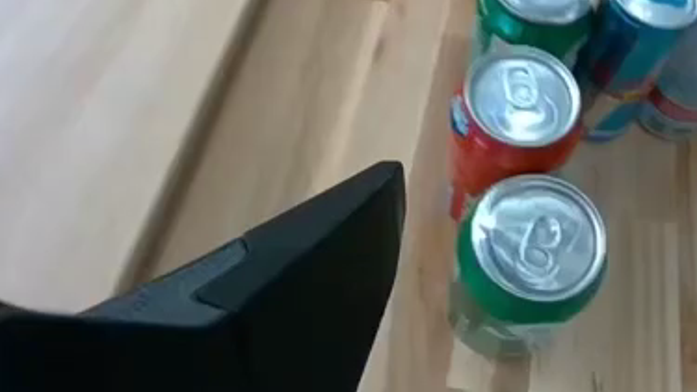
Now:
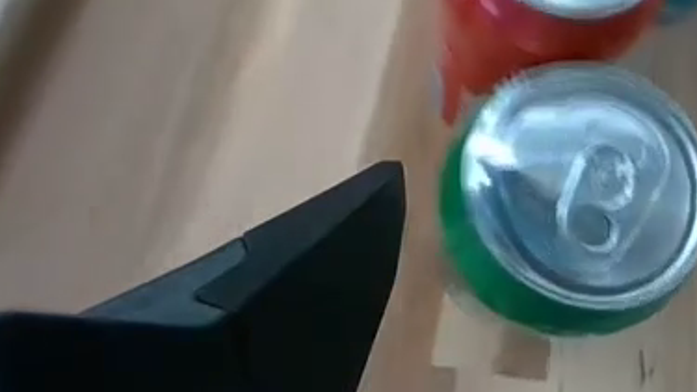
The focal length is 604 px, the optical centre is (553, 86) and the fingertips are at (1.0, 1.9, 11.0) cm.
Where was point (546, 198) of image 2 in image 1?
[513, 245]
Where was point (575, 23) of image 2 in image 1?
[530, 150]
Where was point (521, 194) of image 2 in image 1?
[501, 242]
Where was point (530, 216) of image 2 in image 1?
[510, 255]
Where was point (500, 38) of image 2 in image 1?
[488, 161]
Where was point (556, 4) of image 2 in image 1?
[519, 140]
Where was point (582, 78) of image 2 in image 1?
[532, 182]
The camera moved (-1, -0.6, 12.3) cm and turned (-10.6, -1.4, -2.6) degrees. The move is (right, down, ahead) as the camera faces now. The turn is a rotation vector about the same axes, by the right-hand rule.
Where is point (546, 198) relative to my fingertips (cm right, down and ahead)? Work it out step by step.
Match in image 1: (513, 245)
Lens distortion: small
With the camera's turn undone = (513, 245) rotated by (10.6, 1.4, 2.6) degrees = (524, 128)
Parallax in y = 128 - 198 = -70 px
Pixels from centre = 128 - 86 = 42 px
Depth = (focal length * move down - pixels from centre * move ahead) / parallax = (604 * (-0.6) - 42 * 12.3) / (-70) = (-362.4 - 516.6) / (-70) = -879 / (-70) = 12.6 cm
Right of the camera = (x - centre x) * depth / focal length = (546 - 553) * 12.6 / 604 = -0.1 cm
Down from the camera = (y - centre y) * depth / focal length = (198 - 86) * 12.6 / 604 = 2.3 cm
From the fingertips = (right, down, depth) - fingertips = (-0.1, 2.3, 12.6) - (1.0, 1.9, 11.0) = (-1.1, 0.4, 1.6) cm
Between the fingers? maybe
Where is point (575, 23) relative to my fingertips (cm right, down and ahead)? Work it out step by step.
Match in image 1: (530, 150)
Lens distortion: small, but the parallax is too slight for a reliable depth
Estimated depth ~ 14.6 cm
Right of the camera = (x - centre x) * depth / focal length = (575 - 553) * 14.6 / 604 = 0.5 cm
Down from the camera = (y - centre y) * depth / focal length = (23 - 86) * 14.6 / 604 = -1.5 cm
From the fingertips = (right, down, depth) - fingertips = (0.5, -1.5, 14.6) - (1.0, 1.9, 11.0) = (-0.5, -3.4, 3.6) cm
Between the fingers? no
